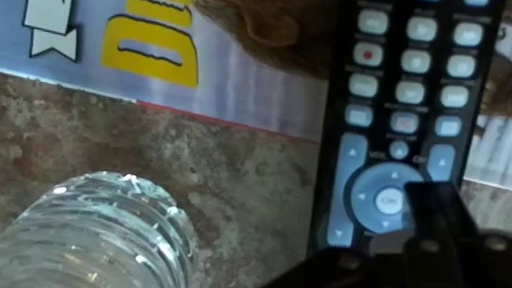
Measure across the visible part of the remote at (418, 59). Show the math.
True span ≈ 4.8 cm
Edge pixels: (335, 47), (488, 69)
Span in the image = √((488 - 335)² + (69 - 47)²) = 155 px
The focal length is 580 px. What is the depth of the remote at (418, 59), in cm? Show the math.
Depth = focal length · true span / span in the image = 580 · 4.8 / 155 = 18.0 cm
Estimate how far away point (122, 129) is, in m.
0.216
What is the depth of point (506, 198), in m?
0.221
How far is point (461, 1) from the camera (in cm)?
17.3
